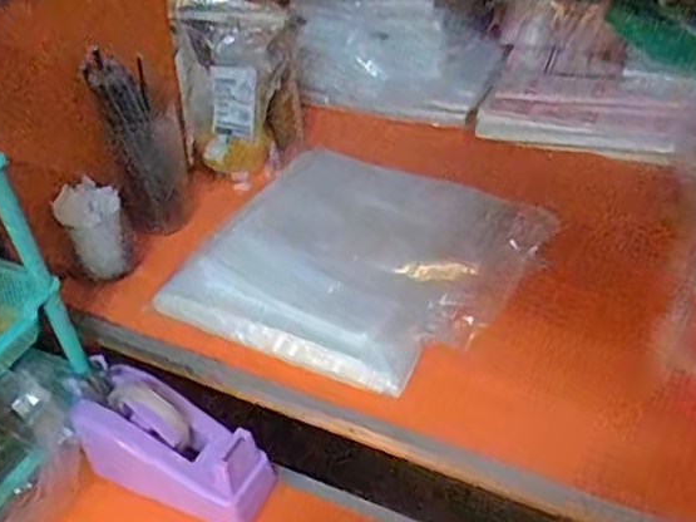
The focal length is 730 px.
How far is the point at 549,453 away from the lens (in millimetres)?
686

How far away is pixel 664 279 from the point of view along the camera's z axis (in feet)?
2.586

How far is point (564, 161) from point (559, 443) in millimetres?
439

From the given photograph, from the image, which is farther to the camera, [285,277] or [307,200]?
[307,200]

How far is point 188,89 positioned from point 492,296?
50.3cm

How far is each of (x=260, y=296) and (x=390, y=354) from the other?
15.7cm

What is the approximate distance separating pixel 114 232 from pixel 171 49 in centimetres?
27.5

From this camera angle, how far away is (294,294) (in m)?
0.747

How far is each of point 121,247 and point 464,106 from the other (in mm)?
491

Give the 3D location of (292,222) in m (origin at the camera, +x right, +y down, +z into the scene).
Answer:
(-0.063, -0.044, 0.842)

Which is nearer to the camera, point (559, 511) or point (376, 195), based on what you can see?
point (559, 511)

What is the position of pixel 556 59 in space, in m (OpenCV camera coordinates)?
(0.296, -0.287, 1.056)

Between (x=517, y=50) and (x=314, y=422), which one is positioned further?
(x=517, y=50)

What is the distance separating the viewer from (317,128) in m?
1.108

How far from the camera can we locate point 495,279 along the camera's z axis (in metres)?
0.683

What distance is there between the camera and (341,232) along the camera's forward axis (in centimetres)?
83.2

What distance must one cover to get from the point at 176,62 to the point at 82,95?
173mm

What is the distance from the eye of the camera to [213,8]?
34.48 inches

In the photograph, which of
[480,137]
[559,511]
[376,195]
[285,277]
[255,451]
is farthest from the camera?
[480,137]

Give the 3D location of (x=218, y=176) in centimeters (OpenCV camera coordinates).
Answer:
(-16.7, -10.9, 94.4)

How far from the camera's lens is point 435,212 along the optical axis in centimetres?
80.7

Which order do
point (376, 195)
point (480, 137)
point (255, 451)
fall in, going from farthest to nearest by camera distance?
point (480, 137) → point (376, 195) → point (255, 451)

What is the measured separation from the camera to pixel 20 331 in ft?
2.209
